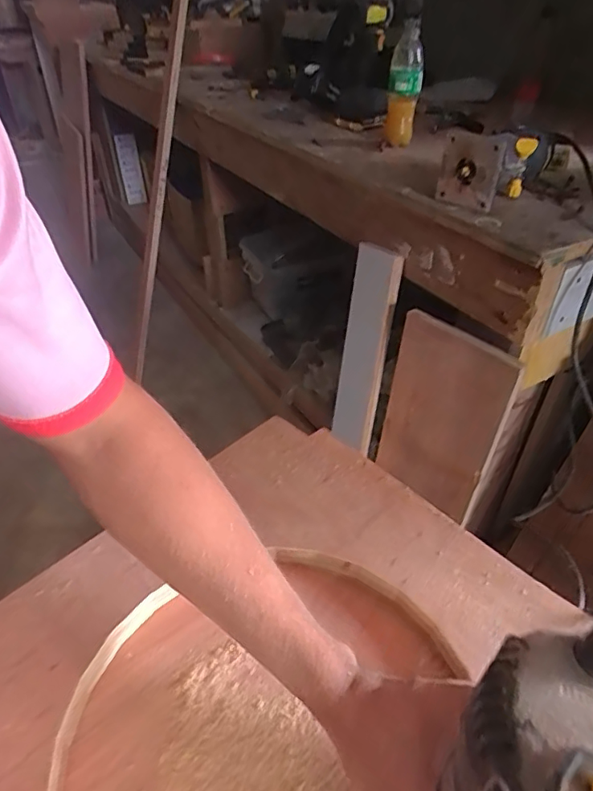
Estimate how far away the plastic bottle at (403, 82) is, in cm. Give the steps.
Edge pixels: (411, 17), (398, 147)
Physical size: about 22.6 cm
Size in the image = sqrt((411 - 398)^2 + (147 - 17)^2) = 131 px
Focal length: about 530 px
Distance = focal length * physical size / size in the image = 530 * 22.6 / 131 = 91.4 cm
